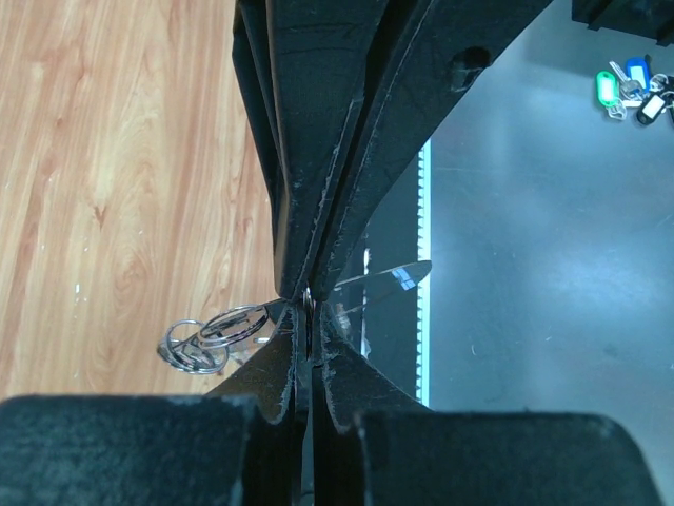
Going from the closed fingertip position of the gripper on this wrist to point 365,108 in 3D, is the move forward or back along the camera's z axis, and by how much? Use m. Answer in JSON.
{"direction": "back", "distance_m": 0.059}

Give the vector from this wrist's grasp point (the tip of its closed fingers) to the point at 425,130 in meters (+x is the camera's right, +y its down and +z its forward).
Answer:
(0.028, -0.044, -0.053)

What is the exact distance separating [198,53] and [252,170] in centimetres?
15.1

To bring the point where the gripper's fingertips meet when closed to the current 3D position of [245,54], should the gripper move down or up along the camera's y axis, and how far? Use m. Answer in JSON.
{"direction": "up", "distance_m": 0.075}

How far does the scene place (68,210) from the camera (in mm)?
435

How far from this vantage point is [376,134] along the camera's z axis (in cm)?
9.4

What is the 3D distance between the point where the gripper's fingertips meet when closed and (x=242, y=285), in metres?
0.307

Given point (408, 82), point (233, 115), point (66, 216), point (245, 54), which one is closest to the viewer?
point (408, 82)

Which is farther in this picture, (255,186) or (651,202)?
(651,202)

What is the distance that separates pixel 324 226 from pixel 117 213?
0.393m

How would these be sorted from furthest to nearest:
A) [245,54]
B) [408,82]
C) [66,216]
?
[66,216]
[245,54]
[408,82]

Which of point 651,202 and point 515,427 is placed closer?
point 515,427

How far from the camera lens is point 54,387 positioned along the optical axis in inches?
15.59

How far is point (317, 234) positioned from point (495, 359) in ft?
1.308

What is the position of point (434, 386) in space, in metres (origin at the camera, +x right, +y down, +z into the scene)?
(0.094, 0.130, 0.446)

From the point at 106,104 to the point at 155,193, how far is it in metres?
0.113

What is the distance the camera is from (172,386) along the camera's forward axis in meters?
0.412

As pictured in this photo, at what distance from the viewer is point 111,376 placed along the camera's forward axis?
0.405 m

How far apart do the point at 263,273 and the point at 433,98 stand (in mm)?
376

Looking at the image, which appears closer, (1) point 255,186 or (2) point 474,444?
(2) point 474,444

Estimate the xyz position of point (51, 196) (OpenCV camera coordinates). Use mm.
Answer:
(-284, -56, 435)

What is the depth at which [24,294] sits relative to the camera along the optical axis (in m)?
0.410

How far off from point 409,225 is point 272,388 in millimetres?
415

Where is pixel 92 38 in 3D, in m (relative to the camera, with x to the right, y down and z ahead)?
(-0.267, -0.234, 0.482)

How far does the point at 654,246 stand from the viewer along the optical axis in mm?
520

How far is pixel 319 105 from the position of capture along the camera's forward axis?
3.42 inches

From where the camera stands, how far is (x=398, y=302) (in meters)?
0.460
